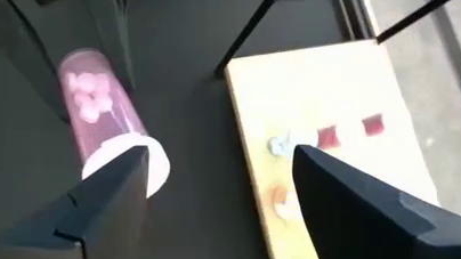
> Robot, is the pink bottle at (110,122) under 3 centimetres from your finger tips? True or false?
false
